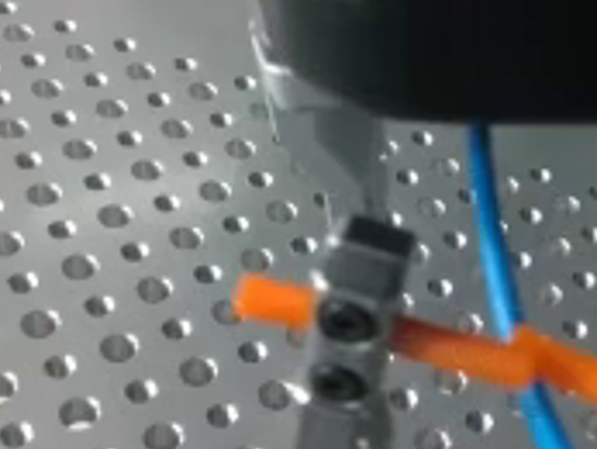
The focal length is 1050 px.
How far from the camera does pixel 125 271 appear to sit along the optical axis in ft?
0.940

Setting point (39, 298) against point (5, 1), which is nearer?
point (39, 298)

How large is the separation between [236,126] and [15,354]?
100 mm

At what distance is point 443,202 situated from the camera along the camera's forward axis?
316 millimetres

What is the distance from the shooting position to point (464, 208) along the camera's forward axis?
31.4 centimetres

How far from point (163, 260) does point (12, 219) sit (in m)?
0.041

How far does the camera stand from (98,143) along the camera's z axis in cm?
31.8

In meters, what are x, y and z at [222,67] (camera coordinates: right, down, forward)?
(-0.024, -0.051, 0.348)

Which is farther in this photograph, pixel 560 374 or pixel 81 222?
pixel 81 222

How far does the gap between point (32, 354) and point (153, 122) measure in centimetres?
8.9

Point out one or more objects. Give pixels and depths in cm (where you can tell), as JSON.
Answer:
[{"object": "orange-tabbed fork clip", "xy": [426, 343], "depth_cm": 7.5}, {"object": "blue cable", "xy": [488, 236]}]

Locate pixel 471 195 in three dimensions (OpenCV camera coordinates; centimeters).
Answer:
(5.3, -0.9, 31.9)

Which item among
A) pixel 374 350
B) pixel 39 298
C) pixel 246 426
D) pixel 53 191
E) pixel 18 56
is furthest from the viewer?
pixel 18 56

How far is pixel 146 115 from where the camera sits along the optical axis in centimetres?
32.9

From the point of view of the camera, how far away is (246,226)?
30.3 cm

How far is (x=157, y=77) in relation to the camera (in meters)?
0.341

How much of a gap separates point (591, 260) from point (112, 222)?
0.138 m

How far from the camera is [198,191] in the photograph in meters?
0.309
